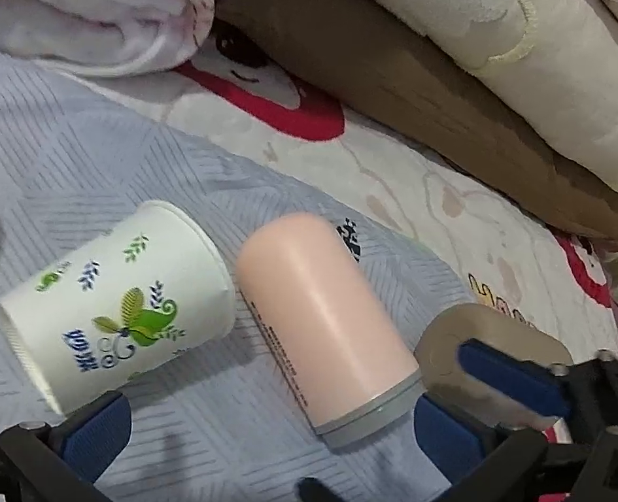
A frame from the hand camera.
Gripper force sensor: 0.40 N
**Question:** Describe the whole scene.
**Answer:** A paper cup with a green and blue plant design lies on its side on grayish-blue patterned fabric, next to a pink rounded cylinder and a beige object. Behind them are a white fabric with red and cartoon-like prints, a brown fabric-like strip and some pale bundled cloth. Dark gripper parts with blue pads reach in from the bottom.

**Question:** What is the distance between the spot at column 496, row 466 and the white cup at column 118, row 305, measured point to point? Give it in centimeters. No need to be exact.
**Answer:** 13 cm

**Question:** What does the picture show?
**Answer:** A white paper cup with a leafy print, a pink cylindrical object with a gray base and a rounded beige object lie on patterned fabric, with dark gripper parts in front.

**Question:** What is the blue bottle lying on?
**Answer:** The bottle-like object is pink, not blue, and it's lying on a grayish-blue patterned fabric.

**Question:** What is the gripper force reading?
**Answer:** 0.40 N

